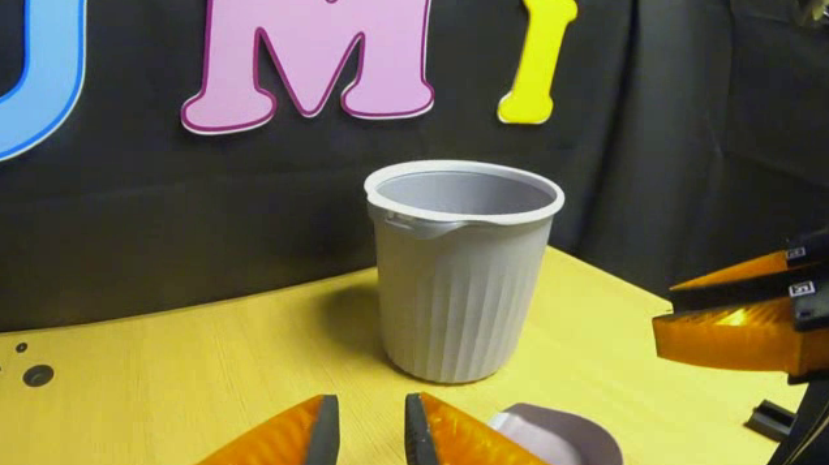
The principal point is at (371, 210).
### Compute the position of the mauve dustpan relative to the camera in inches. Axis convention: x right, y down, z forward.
8.8, 11.3, 13.1

